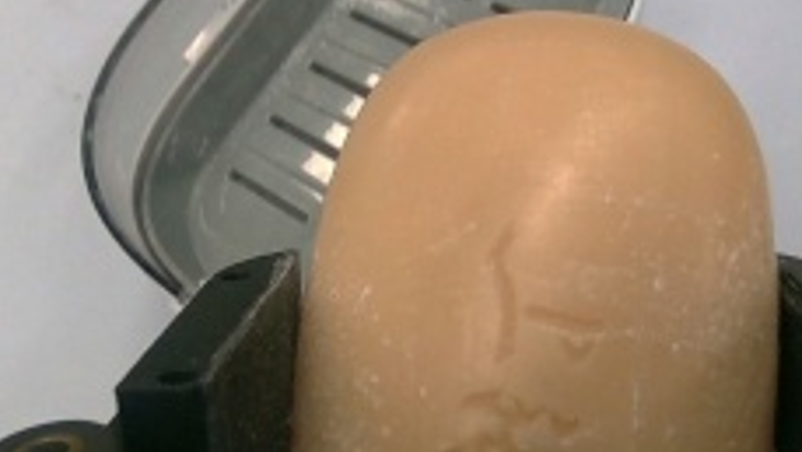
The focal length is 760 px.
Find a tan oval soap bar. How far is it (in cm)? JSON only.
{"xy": [534, 373], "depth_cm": 7.6}
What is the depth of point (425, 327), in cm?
7.9
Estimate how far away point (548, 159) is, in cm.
8.0
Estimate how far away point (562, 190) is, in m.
0.08
